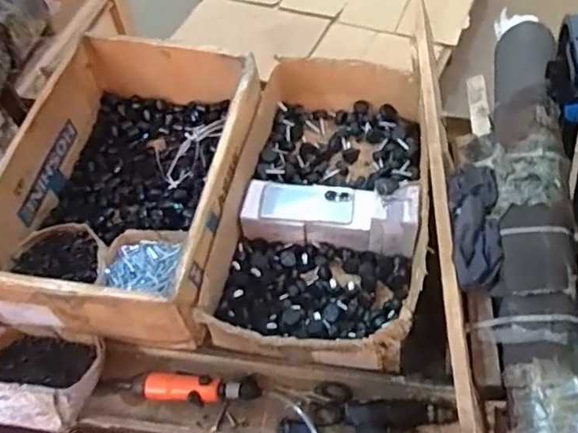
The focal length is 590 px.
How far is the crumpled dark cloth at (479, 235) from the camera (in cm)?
91.7
